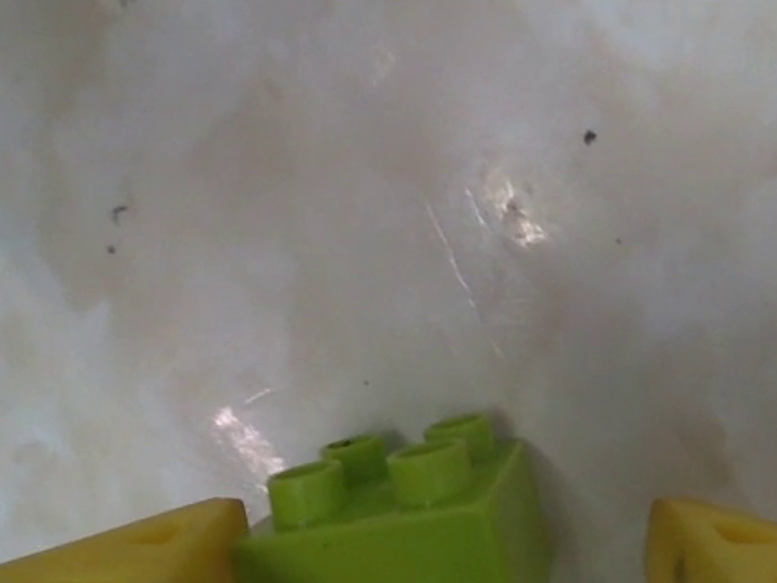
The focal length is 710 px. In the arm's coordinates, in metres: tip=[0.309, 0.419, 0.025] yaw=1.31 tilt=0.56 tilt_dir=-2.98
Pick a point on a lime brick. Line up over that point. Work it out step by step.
Lime brick: at (401, 573)
Spot straight below the gripper: (450, 534)
Gap right in the image ≈ -0.002 m
Gap up in the image ≈ 0.000 m
Image right, in the arm's axes = (cos(yaw), sin(yaw)) = (cos(1.31), sin(1.31)) = (0.258, 0.966)
Image up, in the arm's axes = (-sin(yaw), cos(yaw)) = (-0.966, 0.258)
Move = gap right × image right + gap up × image up = -0.002 × (0.258, 0.966) + 0.000 × (-0.966, 0.258) = (-0.001, -0.002) m
Target = tip + move = (0.309, 0.419) + (-0.001, -0.002) = (0.308, 0.417) m
Distance to move = √((-0.001)² + (-0.002)²) = 0.002 m
Lined up already (within 0.02 m)? 0.002 < 0.02, so yes
